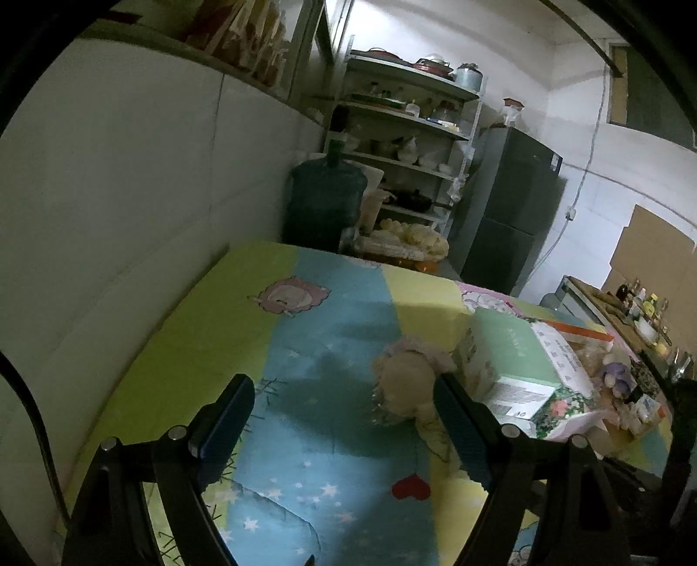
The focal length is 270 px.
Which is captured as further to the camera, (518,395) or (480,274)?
(480,274)

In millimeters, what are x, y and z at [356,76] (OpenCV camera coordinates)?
(83, -1757, 1510)

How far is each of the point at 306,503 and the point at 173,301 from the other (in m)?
0.241

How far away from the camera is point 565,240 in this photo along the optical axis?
1532 mm

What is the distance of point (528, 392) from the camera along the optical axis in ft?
0.520

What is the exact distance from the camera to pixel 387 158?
1.662 m

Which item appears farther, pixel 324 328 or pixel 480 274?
pixel 480 274

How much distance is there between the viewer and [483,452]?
2.60 inches

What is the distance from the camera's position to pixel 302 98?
1.068m

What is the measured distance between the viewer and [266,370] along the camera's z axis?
0.209 m

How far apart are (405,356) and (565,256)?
2.165 m

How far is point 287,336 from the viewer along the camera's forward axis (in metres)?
0.247

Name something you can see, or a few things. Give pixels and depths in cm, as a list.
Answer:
- frilly lilac collar (422, 346): 22.1 cm

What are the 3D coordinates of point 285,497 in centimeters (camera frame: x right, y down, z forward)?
(-3.7, 11.7, 12.8)

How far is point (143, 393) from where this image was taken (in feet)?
0.513

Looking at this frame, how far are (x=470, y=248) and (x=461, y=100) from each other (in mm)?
1242

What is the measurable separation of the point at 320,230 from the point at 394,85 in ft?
5.409
